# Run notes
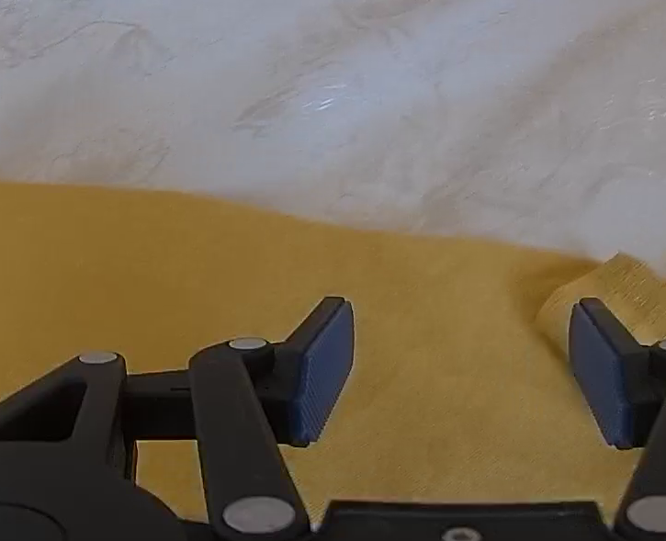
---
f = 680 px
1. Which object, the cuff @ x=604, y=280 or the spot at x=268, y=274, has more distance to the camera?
The spot at x=268, y=274 is the more distant one.
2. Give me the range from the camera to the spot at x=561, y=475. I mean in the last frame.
The camera is 19.7 cm from the spot at x=561, y=475.
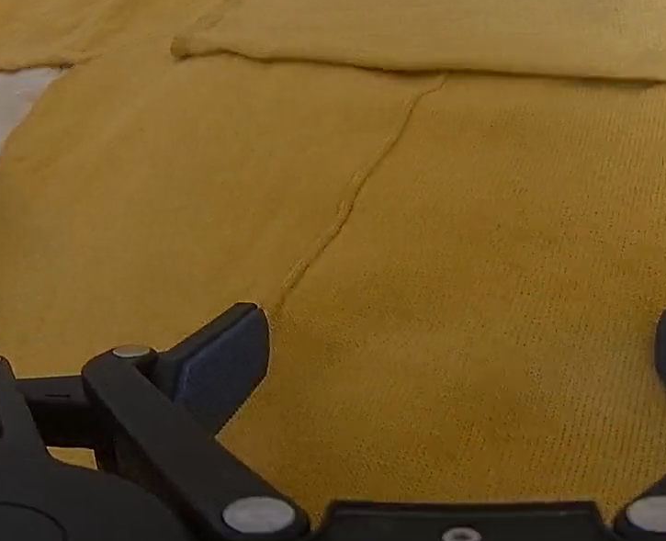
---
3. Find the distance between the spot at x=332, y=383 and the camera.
Estimated at 15.8 cm.
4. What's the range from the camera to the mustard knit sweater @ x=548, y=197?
Somewhere near 17.8 cm.
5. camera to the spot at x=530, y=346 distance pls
I'd say 14.7 cm.
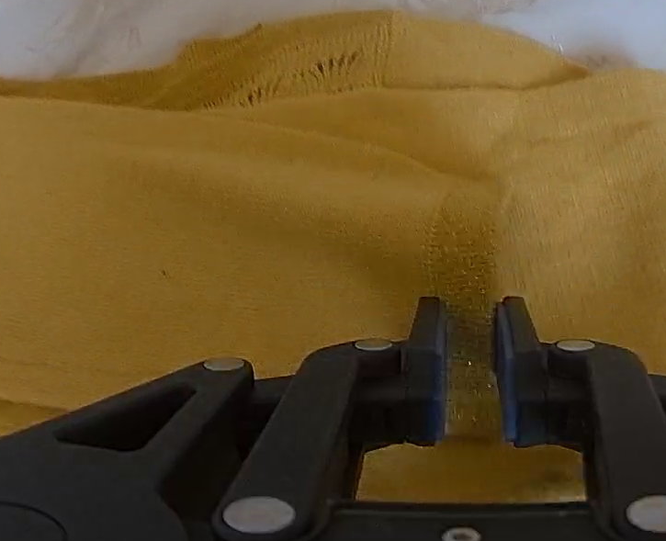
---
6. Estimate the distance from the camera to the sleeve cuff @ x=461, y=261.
Depth: 17.2 cm.
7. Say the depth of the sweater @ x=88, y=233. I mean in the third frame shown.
About 20.0 cm from the camera.
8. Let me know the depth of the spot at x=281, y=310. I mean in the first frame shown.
I'd estimate 24.7 cm.
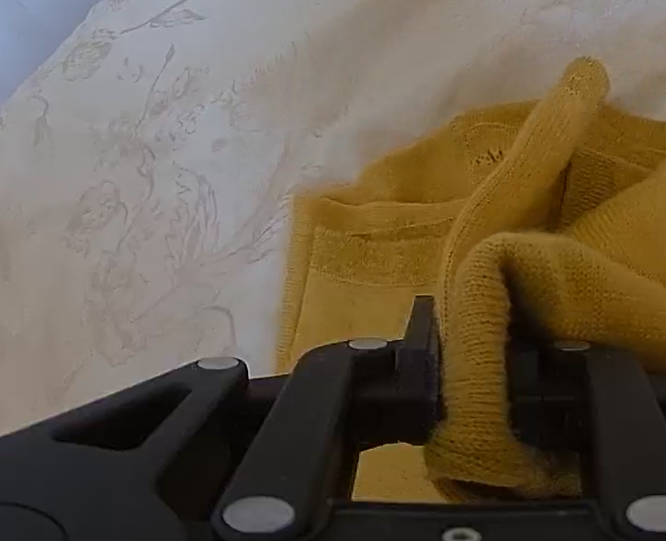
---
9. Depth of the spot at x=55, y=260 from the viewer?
The depth is 42.3 cm.
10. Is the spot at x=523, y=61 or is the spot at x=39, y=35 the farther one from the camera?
That would be the spot at x=39, y=35.
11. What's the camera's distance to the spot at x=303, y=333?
26.4 cm.
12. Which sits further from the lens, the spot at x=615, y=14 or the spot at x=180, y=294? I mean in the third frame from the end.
The spot at x=615, y=14 is farther.
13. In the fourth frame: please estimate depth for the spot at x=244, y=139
I'd say 34.7 cm.
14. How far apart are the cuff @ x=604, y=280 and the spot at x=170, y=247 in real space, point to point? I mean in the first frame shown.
Approximately 16.6 cm.
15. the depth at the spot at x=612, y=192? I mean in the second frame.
17.2 cm or so.
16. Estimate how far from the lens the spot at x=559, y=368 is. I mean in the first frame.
It's 21.8 cm away.
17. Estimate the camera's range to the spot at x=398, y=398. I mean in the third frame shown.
Estimated at 9.9 cm.
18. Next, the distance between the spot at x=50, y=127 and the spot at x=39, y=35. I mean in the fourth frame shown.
Roughly 81.2 cm.
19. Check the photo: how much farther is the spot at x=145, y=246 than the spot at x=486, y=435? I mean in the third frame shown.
Approximately 4.8 cm.
